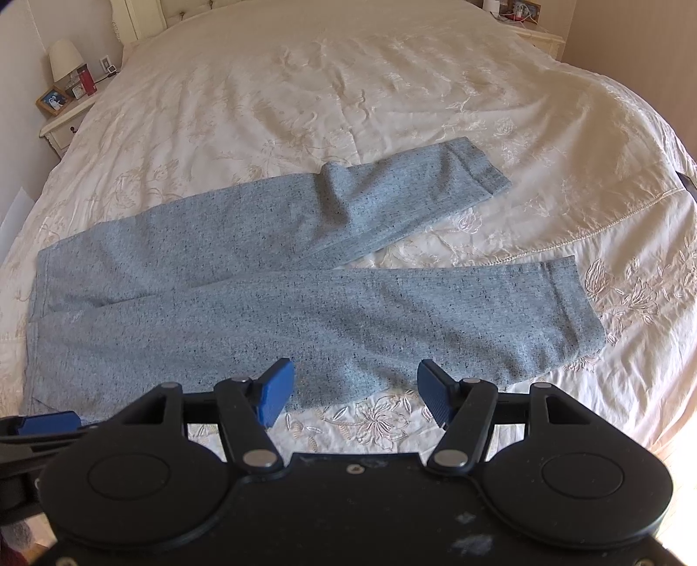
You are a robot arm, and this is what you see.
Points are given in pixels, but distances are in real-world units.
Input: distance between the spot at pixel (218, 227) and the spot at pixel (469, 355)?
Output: 0.390m
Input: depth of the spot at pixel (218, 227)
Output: 0.448m
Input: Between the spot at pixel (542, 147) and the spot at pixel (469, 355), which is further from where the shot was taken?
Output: The spot at pixel (542, 147)
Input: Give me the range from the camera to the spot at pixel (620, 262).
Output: 0.378m
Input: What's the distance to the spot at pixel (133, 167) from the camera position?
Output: 0.539m
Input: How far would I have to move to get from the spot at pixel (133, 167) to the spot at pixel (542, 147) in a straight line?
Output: 0.850m
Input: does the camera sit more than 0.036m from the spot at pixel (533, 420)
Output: Yes
